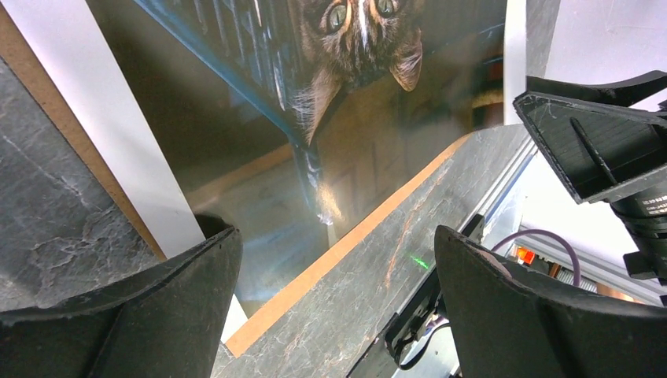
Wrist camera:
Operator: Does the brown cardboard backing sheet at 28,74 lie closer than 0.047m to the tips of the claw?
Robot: No.
